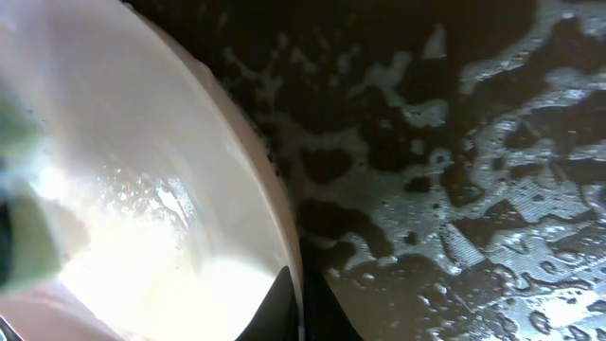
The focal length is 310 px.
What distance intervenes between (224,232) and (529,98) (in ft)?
0.29

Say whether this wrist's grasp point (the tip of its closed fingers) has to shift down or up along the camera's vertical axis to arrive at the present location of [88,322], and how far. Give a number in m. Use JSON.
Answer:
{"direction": "down", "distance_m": 0.041}

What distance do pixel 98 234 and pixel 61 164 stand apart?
32 mm

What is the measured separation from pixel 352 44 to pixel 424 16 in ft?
0.05

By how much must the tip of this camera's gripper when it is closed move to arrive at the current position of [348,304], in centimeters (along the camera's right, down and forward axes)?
(1.6, 0.8, 0.2)

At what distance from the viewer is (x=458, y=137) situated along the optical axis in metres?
0.07

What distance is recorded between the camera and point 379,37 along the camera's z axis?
0.222 ft

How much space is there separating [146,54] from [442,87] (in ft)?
0.26

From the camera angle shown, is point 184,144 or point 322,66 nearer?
point 322,66

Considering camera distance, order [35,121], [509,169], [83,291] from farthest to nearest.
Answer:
[83,291]
[35,121]
[509,169]

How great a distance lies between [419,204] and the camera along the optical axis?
7.7 cm

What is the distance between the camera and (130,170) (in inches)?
4.23

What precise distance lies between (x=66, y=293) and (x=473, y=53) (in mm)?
194

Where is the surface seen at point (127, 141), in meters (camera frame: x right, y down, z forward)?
(-0.058, -0.009, 0.103)

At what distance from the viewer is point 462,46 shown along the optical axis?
2.46 inches

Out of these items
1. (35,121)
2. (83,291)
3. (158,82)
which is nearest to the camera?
(158,82)

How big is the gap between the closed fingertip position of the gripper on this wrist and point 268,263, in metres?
0.01

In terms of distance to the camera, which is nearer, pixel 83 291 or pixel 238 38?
pixel 238 38

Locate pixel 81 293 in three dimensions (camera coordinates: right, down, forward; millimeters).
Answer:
(-106, 60, 147)

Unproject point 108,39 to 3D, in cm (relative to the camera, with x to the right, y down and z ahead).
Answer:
(-5.8, -3.9, 9.2)

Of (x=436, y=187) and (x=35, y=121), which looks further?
(x=35, y=121)

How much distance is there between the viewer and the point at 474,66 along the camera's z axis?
6.3 cm

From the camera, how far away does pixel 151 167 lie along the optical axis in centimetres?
10.3

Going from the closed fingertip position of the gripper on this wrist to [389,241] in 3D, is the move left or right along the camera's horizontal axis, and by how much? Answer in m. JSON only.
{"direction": "right", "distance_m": 0.025}

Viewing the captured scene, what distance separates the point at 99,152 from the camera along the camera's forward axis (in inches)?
4.36

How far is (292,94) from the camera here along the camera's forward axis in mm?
80
